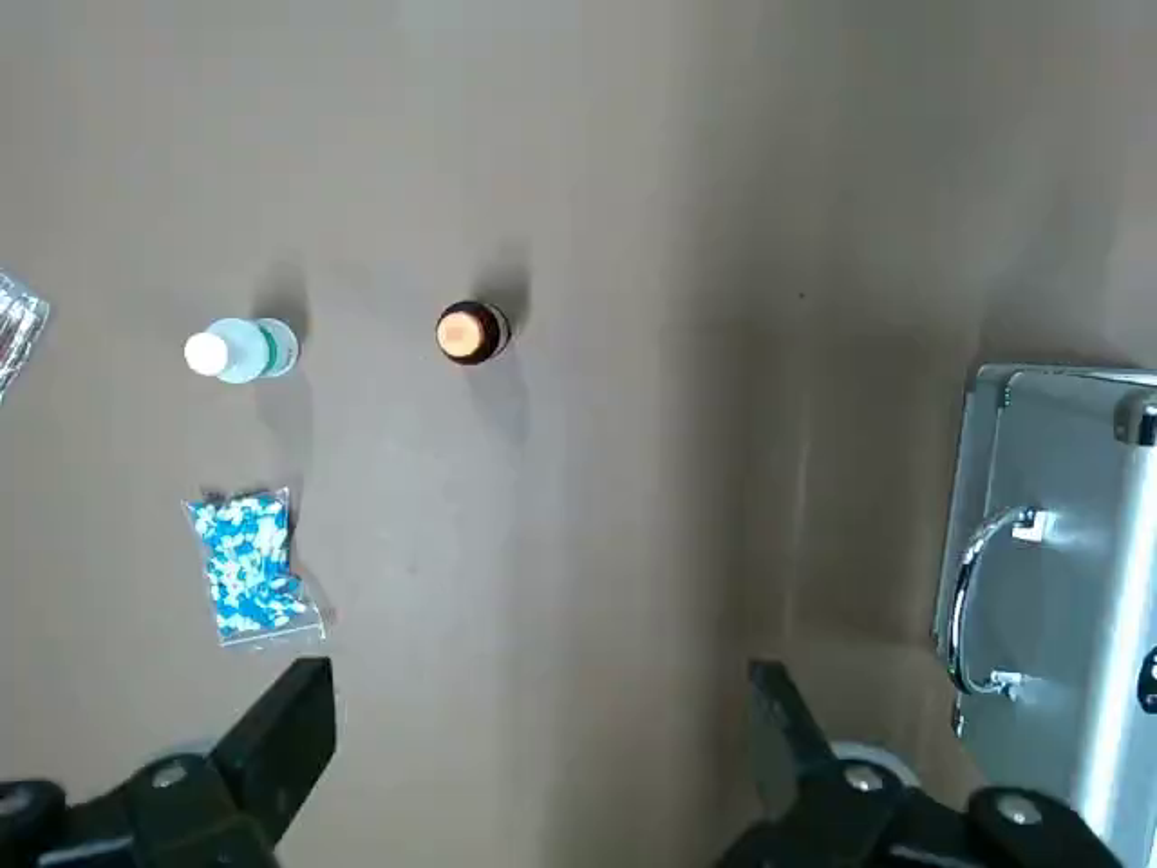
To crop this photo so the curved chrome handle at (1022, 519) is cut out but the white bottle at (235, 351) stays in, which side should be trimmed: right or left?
right
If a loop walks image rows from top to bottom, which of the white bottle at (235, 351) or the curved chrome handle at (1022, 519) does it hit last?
the curved chrome handle
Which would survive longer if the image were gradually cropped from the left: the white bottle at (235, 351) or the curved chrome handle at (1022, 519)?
the curved chrome handle
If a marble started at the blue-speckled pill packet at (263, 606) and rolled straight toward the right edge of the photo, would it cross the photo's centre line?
yes
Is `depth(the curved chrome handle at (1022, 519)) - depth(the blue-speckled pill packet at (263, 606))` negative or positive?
negative
